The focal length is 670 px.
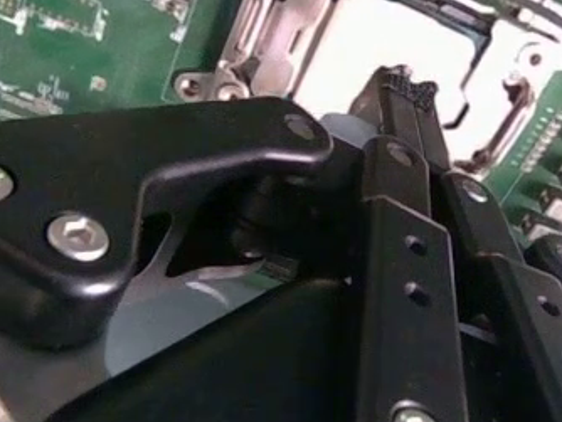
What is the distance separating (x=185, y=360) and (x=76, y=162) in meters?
0.029

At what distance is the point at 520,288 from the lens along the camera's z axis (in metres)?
0.093

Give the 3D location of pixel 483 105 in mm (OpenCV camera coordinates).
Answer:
(56, -29, 177)

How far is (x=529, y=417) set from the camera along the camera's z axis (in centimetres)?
7.7

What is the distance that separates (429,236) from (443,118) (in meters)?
0.091

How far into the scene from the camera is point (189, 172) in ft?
0.304

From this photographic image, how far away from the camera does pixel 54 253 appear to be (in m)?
0.071

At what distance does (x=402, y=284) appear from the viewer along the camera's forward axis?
0.083 meters

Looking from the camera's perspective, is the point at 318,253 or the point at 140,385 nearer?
the point at 140,385

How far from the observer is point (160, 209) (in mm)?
92

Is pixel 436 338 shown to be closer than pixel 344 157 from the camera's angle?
Yes

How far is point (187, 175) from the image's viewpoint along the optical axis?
0.093 m

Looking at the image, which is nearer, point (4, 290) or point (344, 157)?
point (4, 290)

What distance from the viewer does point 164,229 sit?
0.323ft

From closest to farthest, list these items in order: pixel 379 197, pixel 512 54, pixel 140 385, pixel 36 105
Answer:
1. pixel 140 385
2. pixel 379 197
3. pixel 512 54
4. pixel 36 105

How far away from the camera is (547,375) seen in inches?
3.08

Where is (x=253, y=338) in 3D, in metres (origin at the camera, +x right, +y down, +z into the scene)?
(-0.003, 0.014, 0.078)

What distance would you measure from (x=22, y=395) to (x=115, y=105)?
0.471ft

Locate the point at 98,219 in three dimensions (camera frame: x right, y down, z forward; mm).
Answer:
(-20, 1, 77)

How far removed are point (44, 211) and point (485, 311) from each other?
2.37 inches

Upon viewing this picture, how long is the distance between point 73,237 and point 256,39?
0.377 ft

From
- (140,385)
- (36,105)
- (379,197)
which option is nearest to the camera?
(140,385)

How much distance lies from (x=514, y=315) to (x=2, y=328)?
0.062 metres
